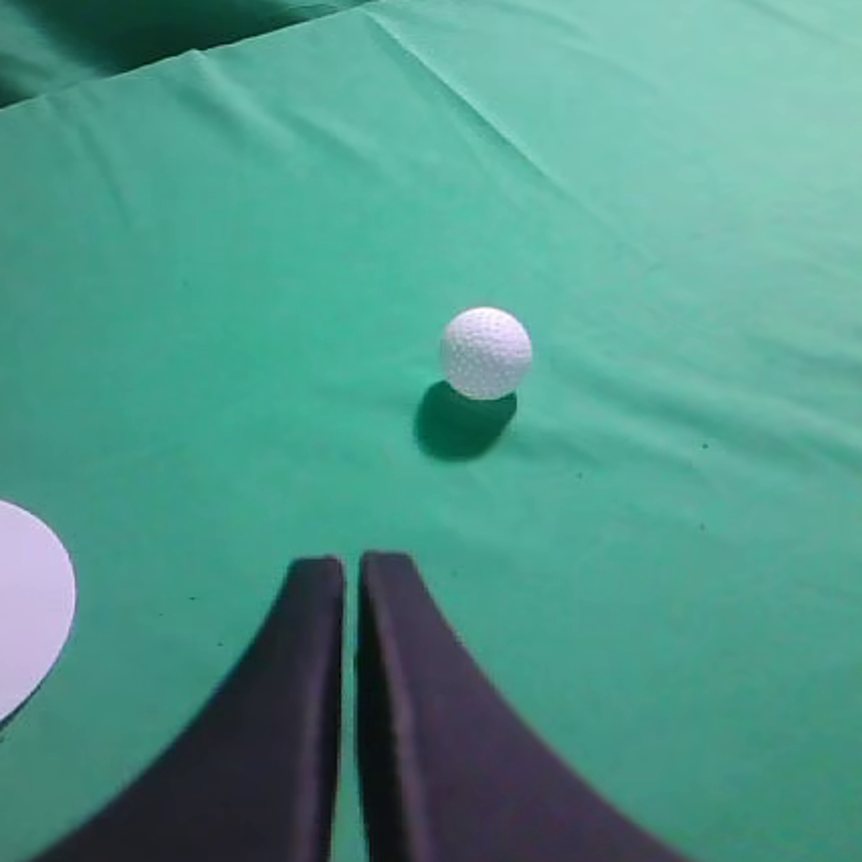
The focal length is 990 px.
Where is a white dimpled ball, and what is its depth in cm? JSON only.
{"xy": [487, 352], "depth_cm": 41.8}
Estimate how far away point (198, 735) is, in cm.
7.9
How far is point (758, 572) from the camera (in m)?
0.366
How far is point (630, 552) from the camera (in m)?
0.378
